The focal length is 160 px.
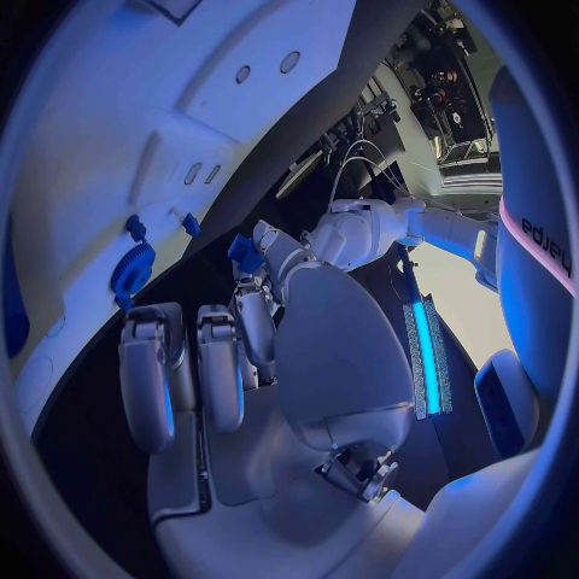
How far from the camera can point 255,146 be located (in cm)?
20.5

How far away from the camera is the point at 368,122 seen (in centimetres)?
95.0

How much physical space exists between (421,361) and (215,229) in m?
0.78

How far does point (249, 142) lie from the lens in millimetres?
177

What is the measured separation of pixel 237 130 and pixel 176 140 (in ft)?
0.23

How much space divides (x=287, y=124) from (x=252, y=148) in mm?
78

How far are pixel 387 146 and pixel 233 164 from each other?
1.45m

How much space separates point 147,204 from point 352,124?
796 mm

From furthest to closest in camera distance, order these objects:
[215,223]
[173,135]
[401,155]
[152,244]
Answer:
[401,155]
[215,223]
[152,244]
[173,135]

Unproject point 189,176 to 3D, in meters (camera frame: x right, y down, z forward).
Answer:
(-0.091, -0.087, 0.127)

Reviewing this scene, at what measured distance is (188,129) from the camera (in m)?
0.09

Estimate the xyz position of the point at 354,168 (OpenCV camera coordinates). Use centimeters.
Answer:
(61.7, -85.9, 121.0)

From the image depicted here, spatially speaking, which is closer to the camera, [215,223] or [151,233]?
[151,233]

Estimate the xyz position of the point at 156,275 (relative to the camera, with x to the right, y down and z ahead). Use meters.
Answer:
(-0.227, -0.020, 0.237)

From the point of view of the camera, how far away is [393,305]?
1.76 metres

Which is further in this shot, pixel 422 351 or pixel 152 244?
pixel 422 351

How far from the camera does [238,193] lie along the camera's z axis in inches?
13.30

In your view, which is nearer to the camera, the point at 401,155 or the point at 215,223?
the point at 215,223

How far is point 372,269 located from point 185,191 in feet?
8.81

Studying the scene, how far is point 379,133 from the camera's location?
95.7 cm

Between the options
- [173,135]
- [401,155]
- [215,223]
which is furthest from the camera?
[401,155]

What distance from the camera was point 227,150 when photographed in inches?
5.91

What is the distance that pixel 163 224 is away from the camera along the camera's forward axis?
158 mm
